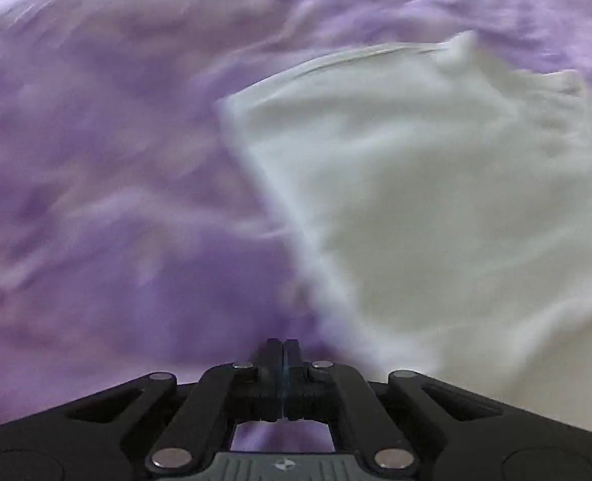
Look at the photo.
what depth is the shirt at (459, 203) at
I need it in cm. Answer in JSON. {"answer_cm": 19.3}
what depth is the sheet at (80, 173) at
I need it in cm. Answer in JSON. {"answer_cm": 16.8}
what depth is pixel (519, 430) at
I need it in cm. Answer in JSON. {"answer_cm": 6.0}
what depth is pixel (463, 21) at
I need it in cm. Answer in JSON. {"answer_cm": 33.9}
